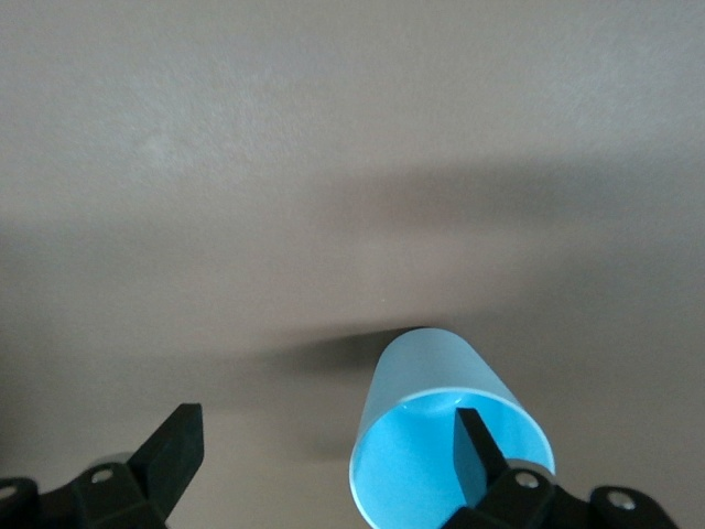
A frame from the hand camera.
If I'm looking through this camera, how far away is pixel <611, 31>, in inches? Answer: 7.8
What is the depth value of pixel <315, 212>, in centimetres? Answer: 22.1
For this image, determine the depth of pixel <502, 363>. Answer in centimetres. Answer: 24.1
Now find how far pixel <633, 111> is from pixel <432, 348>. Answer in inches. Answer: 6.0
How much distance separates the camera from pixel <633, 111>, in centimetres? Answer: 20.6
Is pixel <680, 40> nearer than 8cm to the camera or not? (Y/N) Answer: N.
